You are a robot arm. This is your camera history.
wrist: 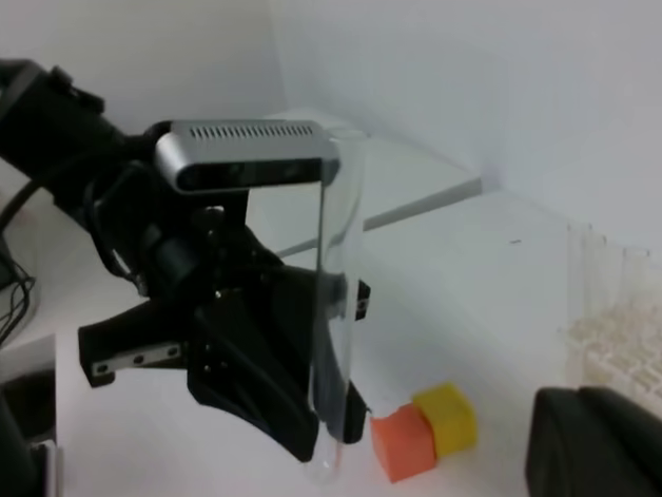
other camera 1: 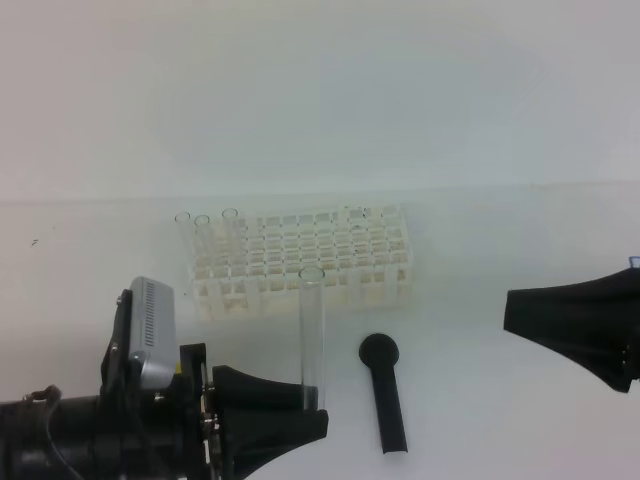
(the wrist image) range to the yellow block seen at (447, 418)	46 cm
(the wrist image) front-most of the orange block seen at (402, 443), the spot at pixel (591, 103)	the orange block seen at (402, 443)
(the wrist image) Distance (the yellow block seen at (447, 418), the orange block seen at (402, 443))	4 cm
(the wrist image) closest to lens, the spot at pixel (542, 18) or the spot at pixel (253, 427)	the spot at pixel (253, 427)
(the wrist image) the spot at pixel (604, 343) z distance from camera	50 cm
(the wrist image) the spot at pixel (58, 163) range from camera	37 cm
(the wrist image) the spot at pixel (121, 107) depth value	146 cm
